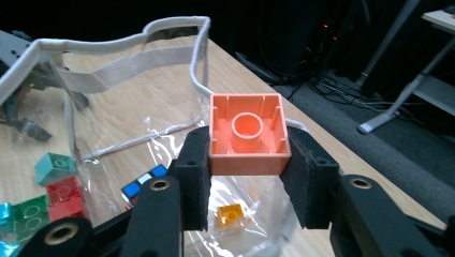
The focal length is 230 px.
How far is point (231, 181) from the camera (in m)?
0.36
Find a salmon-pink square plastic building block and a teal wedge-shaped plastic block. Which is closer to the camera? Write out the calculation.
Salmon-pink square plastic building block: at (248, 147), depth ~ 9.4 cm
Teal wedge-shaped plastic block: at (54, 168), depth ~ 29.3 cm
Depths: 9.4 < 29.3
Closer to the camera: salmon-pink square plastic building block
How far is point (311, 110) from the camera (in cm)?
171.0
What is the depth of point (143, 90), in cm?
46.9
